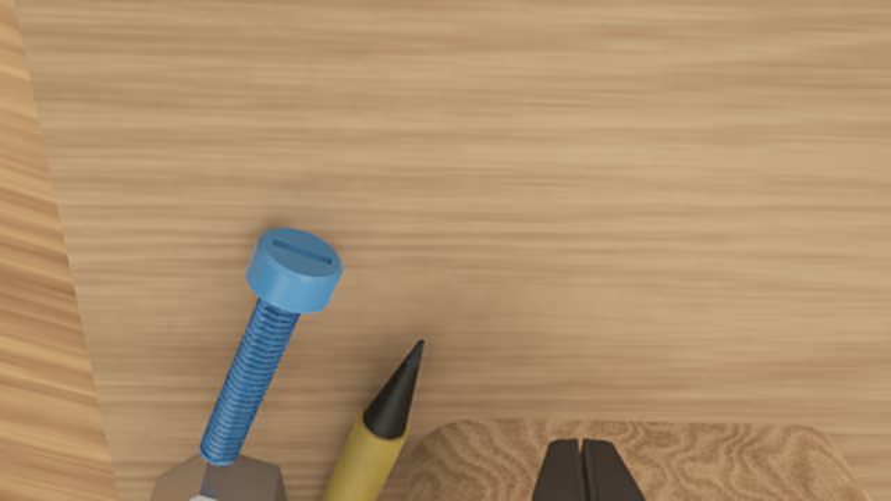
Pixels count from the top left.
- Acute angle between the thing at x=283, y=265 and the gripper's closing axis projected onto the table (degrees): 65 degrees
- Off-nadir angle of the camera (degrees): 31 degrees
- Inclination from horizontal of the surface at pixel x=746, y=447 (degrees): 90 degrees
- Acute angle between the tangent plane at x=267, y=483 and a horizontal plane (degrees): 90 degrees
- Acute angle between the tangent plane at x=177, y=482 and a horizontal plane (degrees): 90 degrees
